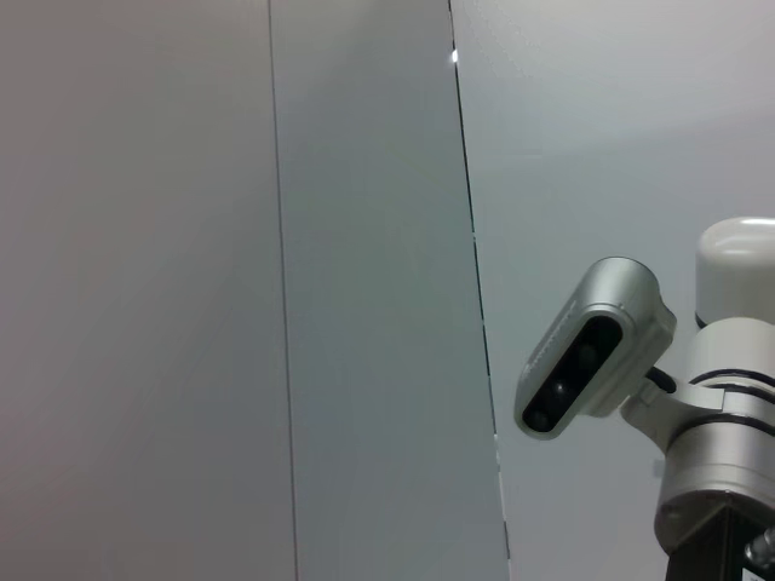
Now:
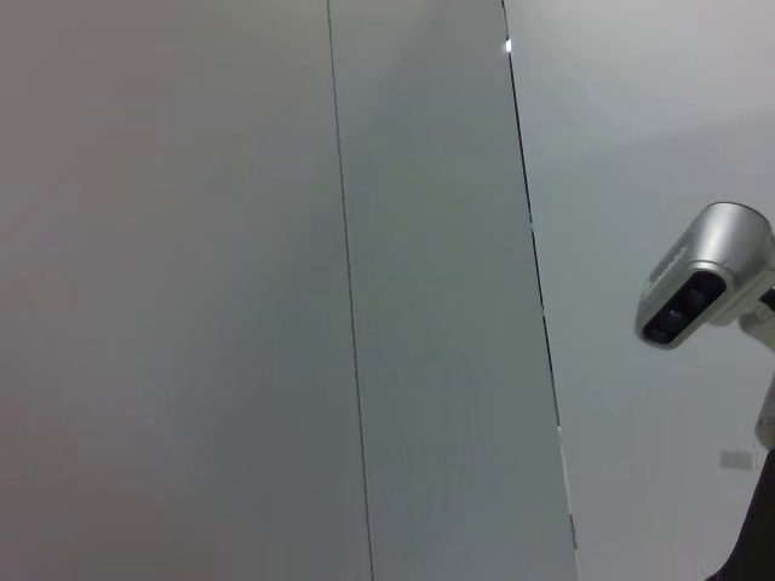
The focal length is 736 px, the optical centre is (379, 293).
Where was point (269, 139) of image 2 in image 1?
[202, 139]
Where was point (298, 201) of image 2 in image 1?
[232, 204]
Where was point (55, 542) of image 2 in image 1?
out of view
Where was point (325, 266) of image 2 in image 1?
[259, 272]
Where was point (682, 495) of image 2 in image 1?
[616, 508]
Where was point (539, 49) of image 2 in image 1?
[484, 60]
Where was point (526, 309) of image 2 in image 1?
[466, 319]
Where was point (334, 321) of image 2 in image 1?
[268, 329]
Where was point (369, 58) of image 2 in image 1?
[311, 61]
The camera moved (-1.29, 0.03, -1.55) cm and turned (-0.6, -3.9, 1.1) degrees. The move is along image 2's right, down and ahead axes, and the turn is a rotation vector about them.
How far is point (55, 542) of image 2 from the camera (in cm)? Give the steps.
In image 1: out of view, so can't triangulate
Depth ≈ 44.8 cm
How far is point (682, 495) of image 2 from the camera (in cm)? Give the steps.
In image 1: (616, 508)
Lens distortion: small
With the camera's turn undone = (616, 508) rotated by (0.6, 3.9, -1.1) degrees = (676, 500)
Parallax in x = 676 - 682 = -6 px, too small to triangulate
Depth ≈ 86.3 cm
